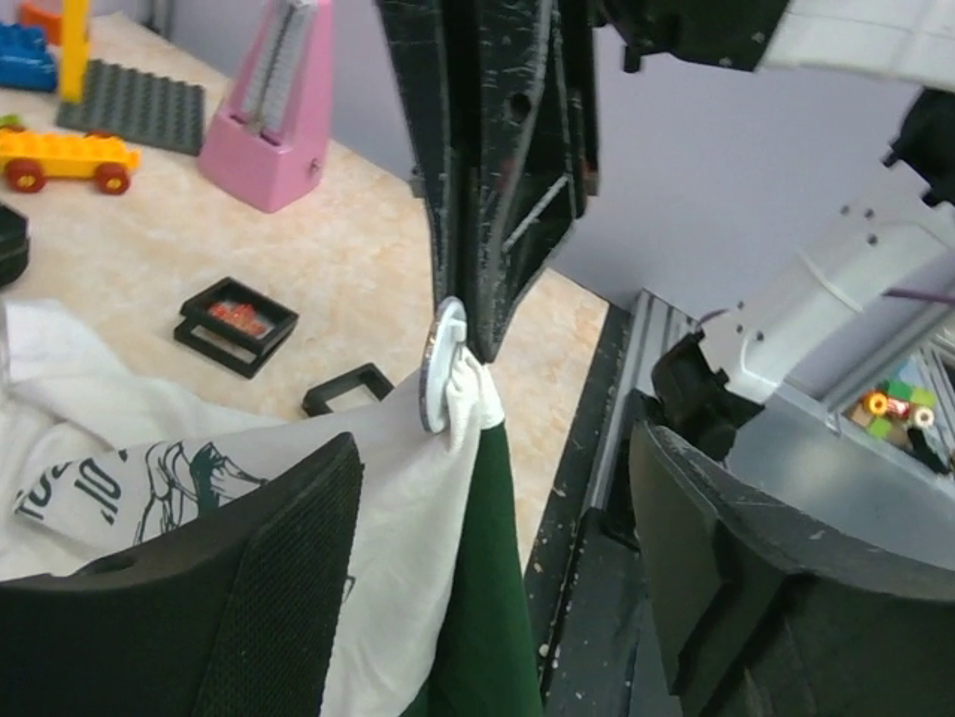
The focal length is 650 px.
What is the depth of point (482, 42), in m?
0.20
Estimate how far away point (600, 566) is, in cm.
53.2
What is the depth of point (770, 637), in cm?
7.4
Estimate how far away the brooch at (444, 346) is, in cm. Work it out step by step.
Physical size ≈ 4.2 cm
Opposite edges: (426, 429), (456, 298)
Size in the image = sqrt((456 - 426)^2 + (429 - 298)^2) = 134 px
Depth = focal length * physical size / size in the image = 650 * 4.2 / 134 = 20.4 cm
